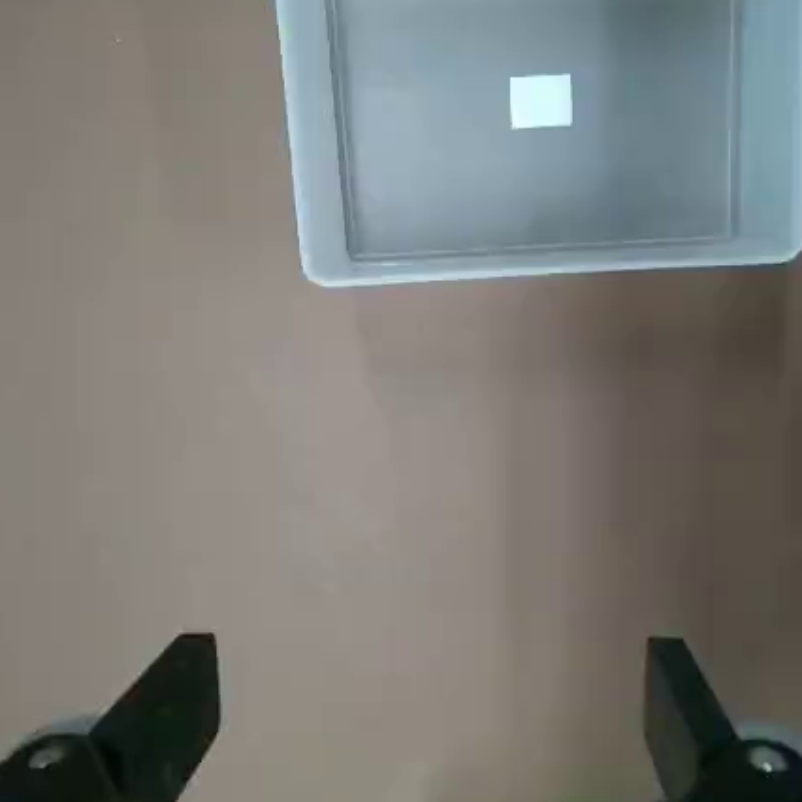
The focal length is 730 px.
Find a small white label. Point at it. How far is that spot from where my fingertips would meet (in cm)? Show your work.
Where the fingertips would meet: pixel (437, 648), depth ≈ 15.6 cm
Small white label: pixel (541, 98), depth ≈ 53.9 cm
Ahead = object depth - fingertip depth = 53.9 - 15.6 = 38.3 cm
Right of the fingertips ≈ 5.7 cm
Down from the fingertips ≈ -28.2 cm
Straight-line distance = sqrt(ahead^2 + right^2 + down^2) = sqrt(38.3^2 + 5.7^2 + (-28.2)^2) = 47.9 cm
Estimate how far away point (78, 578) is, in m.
0.622
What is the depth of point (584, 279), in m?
0.566
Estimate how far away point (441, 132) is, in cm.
54.5
